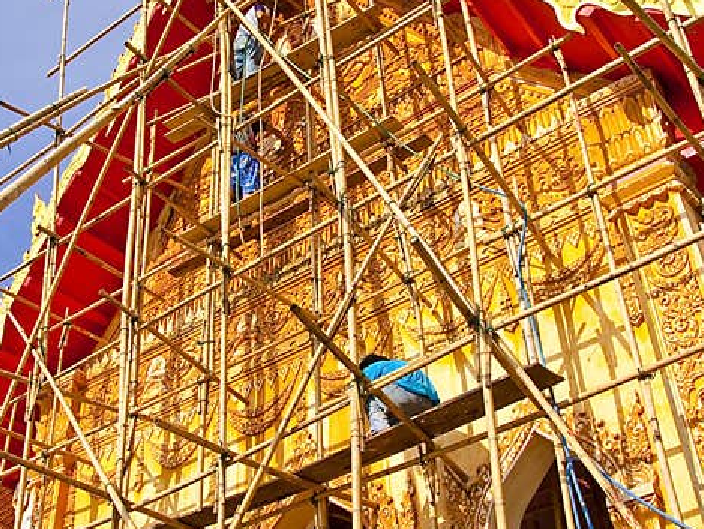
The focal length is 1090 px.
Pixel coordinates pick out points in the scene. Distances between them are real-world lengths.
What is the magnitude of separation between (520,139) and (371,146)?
106 centimetres

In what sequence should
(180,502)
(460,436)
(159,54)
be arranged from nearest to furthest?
(460,436), (180,502), (159,54)

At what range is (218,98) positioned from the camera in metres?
9.29

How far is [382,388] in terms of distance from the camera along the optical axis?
5.35 metres

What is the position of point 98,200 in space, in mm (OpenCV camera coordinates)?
(-2283, -575, 9689)

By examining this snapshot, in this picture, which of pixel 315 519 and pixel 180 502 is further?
pixel 180 502

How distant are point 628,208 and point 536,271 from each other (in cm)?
65

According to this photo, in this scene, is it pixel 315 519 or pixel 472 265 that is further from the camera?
pixel 315 519

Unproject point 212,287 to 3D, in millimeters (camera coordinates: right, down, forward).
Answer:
(-864, 143, 6707)

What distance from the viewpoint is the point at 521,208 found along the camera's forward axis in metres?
6.19

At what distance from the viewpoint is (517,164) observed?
7.13 metres

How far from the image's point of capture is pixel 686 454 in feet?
18.5

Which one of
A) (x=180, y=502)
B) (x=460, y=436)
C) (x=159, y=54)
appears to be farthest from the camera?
(x=159, y=54)

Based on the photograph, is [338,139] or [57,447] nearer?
[338,139]

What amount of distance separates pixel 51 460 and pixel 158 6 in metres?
4.06

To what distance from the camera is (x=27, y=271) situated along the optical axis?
30.2 feet

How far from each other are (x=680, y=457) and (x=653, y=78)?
2.34m

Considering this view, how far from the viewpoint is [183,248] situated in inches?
358

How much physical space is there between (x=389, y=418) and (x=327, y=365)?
168 centimetres

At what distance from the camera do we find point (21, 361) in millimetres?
8887

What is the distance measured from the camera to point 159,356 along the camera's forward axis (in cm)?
868

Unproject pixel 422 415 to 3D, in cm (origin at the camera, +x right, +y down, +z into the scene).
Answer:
(35, 75, 547)

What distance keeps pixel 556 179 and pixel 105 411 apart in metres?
4.13
